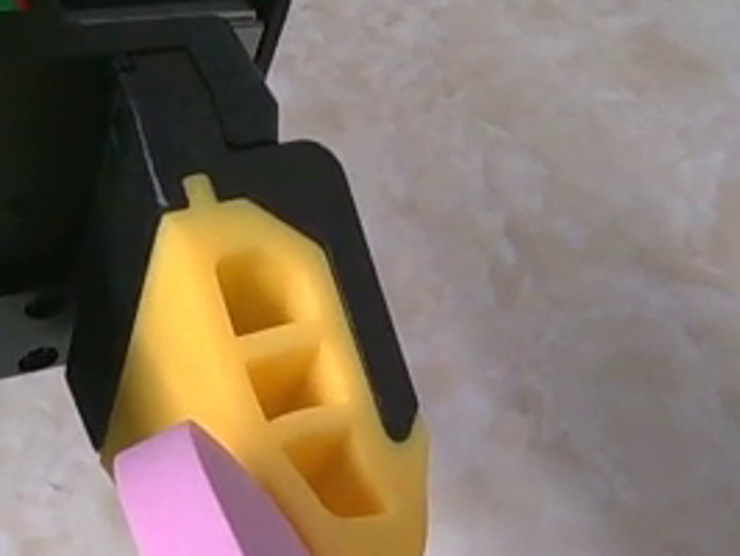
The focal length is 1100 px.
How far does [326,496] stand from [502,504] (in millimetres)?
296

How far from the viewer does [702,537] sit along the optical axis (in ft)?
1.299

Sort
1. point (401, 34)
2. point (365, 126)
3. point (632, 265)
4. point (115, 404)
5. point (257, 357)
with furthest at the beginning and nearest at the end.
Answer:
point (401, 34)
point (365, 126)
point (632, 265)
point (115, 404)
point (257, 357)

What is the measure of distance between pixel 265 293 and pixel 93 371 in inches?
1.52

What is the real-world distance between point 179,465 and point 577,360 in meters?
0.377

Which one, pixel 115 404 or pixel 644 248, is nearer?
pixel 115 404

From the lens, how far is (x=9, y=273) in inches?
6.13

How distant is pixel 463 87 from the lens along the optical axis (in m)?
0.578

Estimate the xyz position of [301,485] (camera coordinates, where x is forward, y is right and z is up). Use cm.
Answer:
(12.4, -0.8, -2.4)

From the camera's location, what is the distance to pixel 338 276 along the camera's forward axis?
13.4 centimetres

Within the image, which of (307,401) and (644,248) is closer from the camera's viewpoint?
(307,401)

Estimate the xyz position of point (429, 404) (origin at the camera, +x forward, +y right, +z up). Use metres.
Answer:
(0.449, 0.025, -0.052)

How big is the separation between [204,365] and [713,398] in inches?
13.76

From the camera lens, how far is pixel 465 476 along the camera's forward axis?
0.424m

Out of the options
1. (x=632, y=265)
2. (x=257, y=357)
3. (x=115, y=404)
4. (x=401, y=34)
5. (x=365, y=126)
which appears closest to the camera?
(x=257, y=357)

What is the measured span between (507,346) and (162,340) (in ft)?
1.121

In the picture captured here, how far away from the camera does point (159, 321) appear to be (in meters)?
0.133

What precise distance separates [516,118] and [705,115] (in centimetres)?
9.2

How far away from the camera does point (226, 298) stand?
0.132 m

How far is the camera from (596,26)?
598 mm

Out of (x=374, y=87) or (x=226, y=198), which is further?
(x=374, y=87)

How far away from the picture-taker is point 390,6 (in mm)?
630

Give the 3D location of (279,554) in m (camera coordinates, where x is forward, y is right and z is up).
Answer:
(0.093, -0.008, -0.024)
